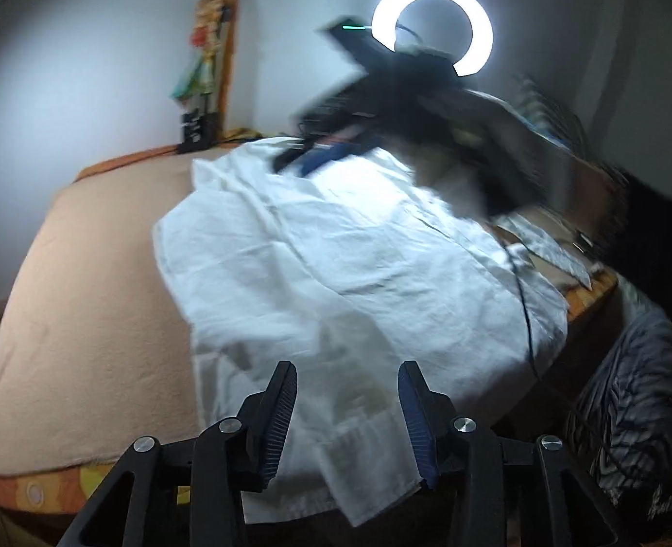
Who's closer to the camera, the spot at (263, 75) or the spot at (469, 193)? Answer in a sentence. It's the spot at (469, 193).
Who's closer to the camera, the spot at (570, 376) or the spot at (453, 152)? Answer in a sentence. It's the spot at (453, 152).
Who's closer to the camera, the spot at (126, 386) or the spot at (468, 370)? Answer in a sentence. It's the spot at (126, 386).
